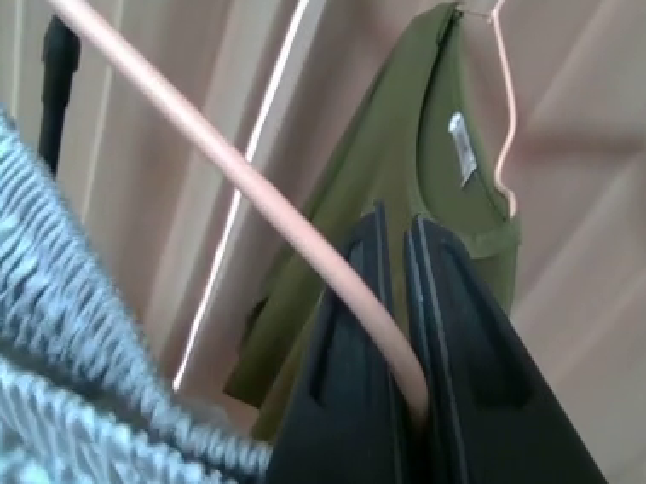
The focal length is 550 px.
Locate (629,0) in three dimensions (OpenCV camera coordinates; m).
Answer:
(0.265, -0.209, 0.464)

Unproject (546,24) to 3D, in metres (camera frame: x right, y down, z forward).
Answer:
(0.204, -0.199, 0.497)

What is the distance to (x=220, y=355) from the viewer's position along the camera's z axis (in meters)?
0.929

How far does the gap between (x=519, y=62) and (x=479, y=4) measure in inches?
2.58

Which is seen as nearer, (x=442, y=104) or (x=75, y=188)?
(x=442, y=104)

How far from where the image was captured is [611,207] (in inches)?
21.82

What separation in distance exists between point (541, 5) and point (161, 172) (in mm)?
512

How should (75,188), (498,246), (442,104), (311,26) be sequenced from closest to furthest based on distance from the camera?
1. (498,246)
2. (442,104)
3. (311,26)
4. (75,188)

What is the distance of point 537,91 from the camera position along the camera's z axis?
0.530 m

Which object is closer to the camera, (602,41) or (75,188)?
(602,41)

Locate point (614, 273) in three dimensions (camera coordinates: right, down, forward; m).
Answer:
(0.318, 0.034, 0.582)

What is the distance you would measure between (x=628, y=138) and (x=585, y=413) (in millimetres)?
358

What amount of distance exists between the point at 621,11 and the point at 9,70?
822mm

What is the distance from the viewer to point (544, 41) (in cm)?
50.5

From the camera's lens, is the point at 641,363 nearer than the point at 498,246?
No

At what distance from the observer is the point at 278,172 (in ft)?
2.316

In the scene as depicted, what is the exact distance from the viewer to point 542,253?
0.608m

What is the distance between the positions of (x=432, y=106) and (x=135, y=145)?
0.480 m

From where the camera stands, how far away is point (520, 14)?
500mm

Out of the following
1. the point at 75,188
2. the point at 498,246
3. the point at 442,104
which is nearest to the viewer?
the point at 498,246

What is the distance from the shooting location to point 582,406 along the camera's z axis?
673 millimetres

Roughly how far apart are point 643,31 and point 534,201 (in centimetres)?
19.1

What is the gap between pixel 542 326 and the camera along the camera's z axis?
648 mm
